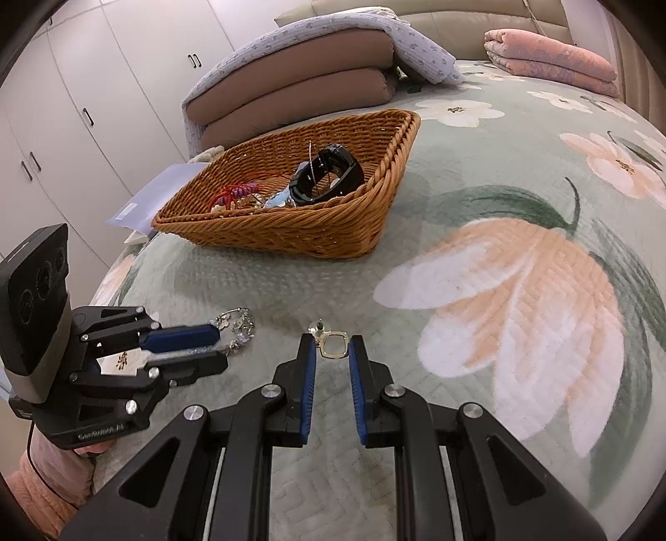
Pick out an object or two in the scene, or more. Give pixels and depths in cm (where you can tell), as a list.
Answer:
- wicker basket [291,233]
- bracelet [239,329]
- folded pink blanket [550,58]
- small gold earring [333,343]: 14.1 cm
- black bangle [329,173]

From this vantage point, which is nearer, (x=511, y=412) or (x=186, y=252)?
(x=511, y=412)

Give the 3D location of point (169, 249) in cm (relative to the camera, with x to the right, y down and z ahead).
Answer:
(-25.1, -4.3, 33.5)

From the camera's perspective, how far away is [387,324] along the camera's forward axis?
146mm

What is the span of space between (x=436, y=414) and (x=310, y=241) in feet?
0.427

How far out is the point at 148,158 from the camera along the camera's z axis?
3.359ft

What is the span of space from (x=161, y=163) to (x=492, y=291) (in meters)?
1.584

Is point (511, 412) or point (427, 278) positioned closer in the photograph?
point (511, 412)

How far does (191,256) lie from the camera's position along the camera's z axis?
0.287 meters

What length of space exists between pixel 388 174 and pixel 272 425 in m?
0.132

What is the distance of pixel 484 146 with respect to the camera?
240 millimetres

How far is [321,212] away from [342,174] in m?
0.104

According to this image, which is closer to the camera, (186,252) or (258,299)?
(258,299)

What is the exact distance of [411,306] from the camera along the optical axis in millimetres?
147

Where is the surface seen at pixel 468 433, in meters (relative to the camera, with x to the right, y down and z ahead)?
(0.040, 0.045, 0.056)

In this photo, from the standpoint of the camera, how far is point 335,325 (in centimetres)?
15.7

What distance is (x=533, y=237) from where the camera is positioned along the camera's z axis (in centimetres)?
14.3

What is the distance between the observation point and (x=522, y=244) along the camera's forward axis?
143mm
